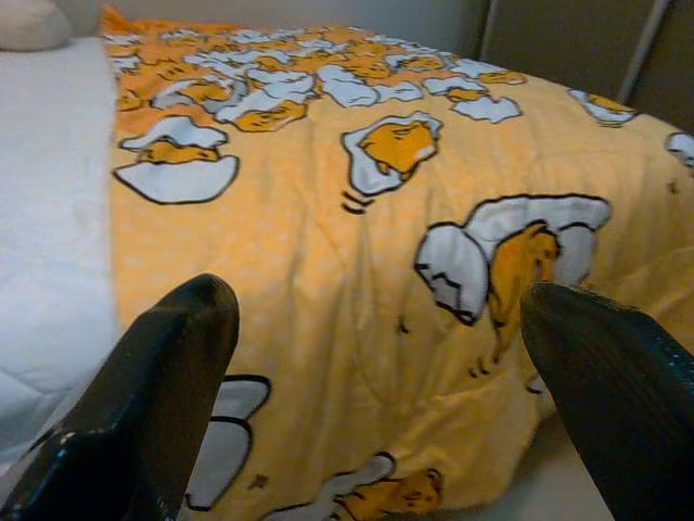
the spot at pixel (146, 90) camera range ... 76.4 cm
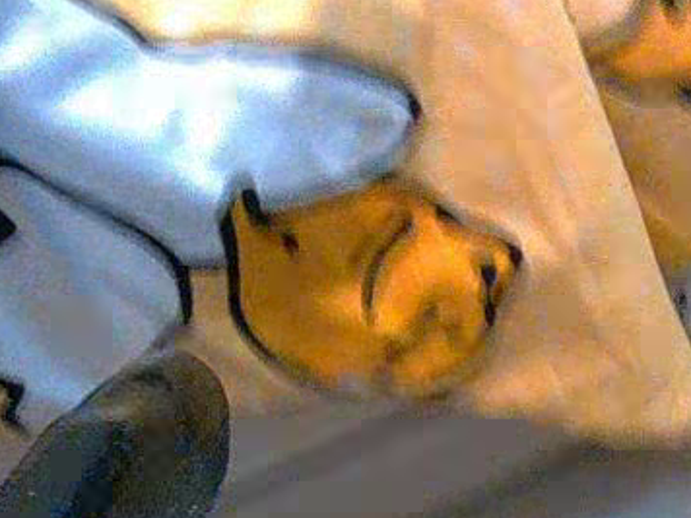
the spot at pixel (624, 204) camera range ... 34.2 cm
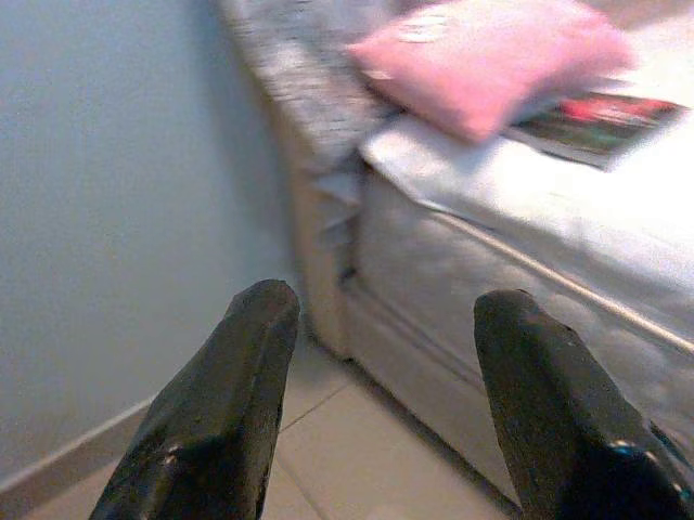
the spot at pixel (288, 93) camera range ... 58.2 cm
